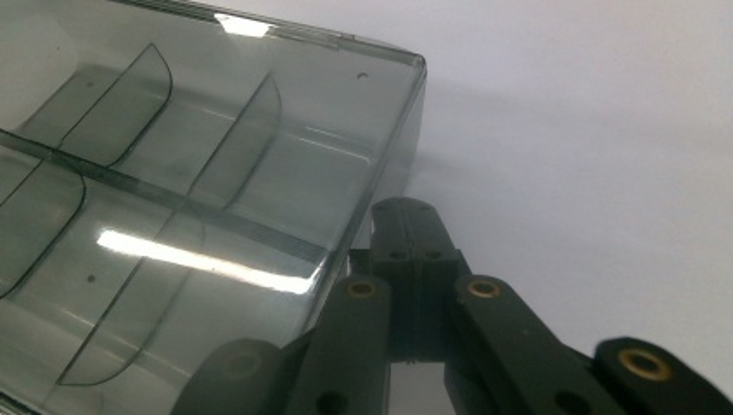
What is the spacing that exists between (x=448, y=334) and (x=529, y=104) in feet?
0.41

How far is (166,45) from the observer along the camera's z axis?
0.19 meters

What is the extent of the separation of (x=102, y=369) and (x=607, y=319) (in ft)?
0.51

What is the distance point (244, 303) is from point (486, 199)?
94 mm

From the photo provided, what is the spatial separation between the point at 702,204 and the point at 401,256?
12.9cm

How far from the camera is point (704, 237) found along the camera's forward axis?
0.13 meters

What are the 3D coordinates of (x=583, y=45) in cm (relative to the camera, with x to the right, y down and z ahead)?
(10.3, -7.6, 17.6)

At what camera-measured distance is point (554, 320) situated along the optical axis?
0.12 meters

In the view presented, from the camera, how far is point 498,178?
147 mm

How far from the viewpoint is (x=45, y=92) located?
188mm

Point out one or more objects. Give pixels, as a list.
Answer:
- box (175, 215)

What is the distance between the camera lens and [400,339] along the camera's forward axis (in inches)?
3.15

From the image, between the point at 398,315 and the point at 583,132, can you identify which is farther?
the point at 583,132

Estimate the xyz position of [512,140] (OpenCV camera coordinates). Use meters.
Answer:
(0.060, -0.027, 0.155)

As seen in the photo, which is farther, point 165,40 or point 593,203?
point 165,40

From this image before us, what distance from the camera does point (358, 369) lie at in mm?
52

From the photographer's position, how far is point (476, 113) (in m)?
0.16

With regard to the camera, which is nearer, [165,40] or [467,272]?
[467,272]
